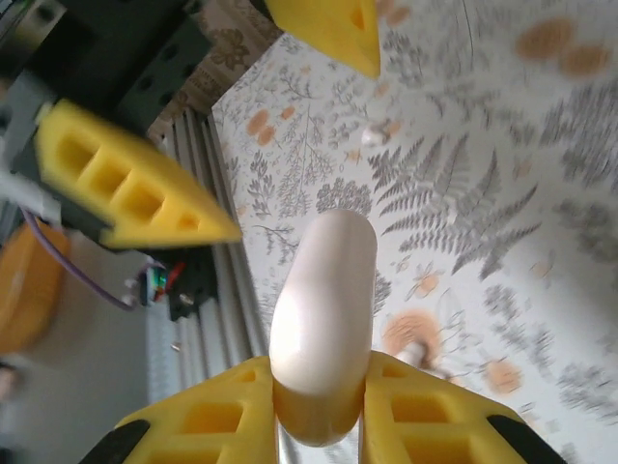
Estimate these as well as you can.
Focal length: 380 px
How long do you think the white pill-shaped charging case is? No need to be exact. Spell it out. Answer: Six centimetres.
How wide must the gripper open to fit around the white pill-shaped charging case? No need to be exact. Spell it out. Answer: Two centimetres.
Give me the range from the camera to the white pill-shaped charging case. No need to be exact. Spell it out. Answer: Seven centimetres.
